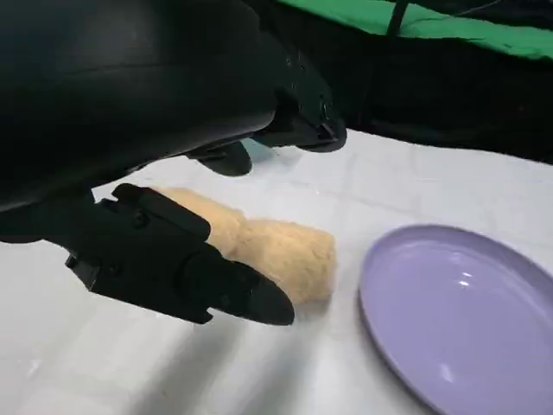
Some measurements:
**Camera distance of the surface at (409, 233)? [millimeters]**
Approx. 336 mm

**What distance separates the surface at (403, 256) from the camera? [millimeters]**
Approx. 328 mm

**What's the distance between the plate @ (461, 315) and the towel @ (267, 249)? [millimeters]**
Approx. 176 mm

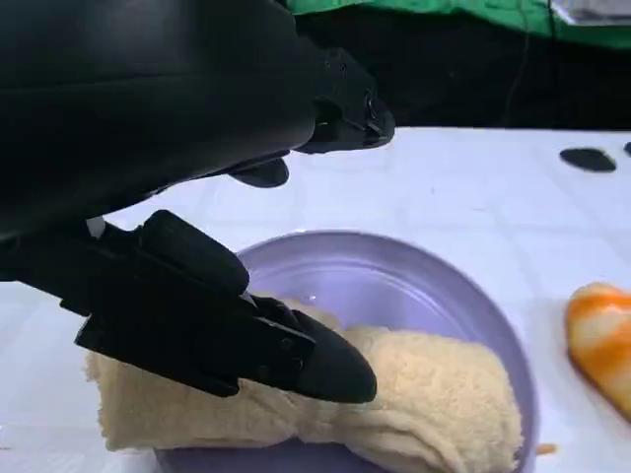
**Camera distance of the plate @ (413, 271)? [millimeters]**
Approx. 263 mm

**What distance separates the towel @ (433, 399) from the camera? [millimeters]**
Approx. 151 mm

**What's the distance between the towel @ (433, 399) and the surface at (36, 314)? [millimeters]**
Approx. 253 mm

